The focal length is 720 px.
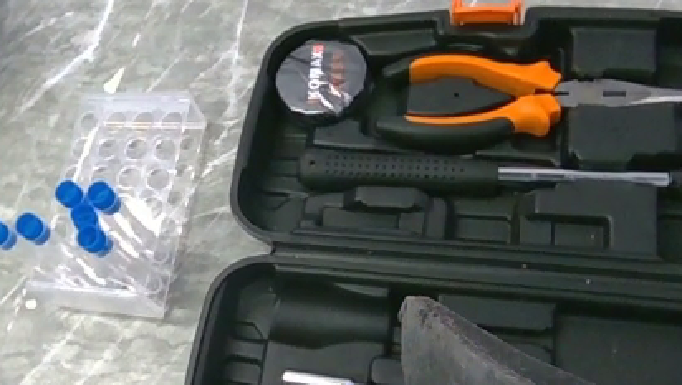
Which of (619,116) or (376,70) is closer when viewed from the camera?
(619,116)

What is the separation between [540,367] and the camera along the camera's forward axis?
4.14 inches

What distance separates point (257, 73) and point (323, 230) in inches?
4.20

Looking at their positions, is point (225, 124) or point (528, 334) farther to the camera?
point (225, 124)

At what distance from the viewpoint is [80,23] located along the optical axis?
51.6cm

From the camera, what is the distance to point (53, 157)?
0.466 metres

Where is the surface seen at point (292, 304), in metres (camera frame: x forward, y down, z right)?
(0.380, 0.060, -0.027)

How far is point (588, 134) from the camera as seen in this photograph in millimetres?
386

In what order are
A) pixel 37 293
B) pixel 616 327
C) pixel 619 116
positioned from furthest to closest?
pixel 37 293, pixel 619 116, pixel 616 327

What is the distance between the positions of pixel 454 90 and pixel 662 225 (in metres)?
0.124

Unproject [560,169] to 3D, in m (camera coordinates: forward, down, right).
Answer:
(0.390, -0.011, 0.109)

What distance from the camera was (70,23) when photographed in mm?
518

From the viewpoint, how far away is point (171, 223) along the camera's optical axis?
1.402 feet

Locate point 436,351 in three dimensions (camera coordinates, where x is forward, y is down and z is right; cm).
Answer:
(12.7, 2.7, 1.6)

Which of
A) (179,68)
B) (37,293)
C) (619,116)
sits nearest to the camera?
(619,116)

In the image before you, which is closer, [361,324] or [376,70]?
[361,324]

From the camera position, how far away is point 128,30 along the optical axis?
505mm

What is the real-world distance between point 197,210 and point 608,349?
0.231 metres

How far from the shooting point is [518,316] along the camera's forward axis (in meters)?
0.352

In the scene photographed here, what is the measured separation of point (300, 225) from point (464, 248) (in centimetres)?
8.8

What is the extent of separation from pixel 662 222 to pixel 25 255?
1.179 feet

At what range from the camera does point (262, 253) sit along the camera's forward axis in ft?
1.345

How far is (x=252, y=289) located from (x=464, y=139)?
138 millimetres
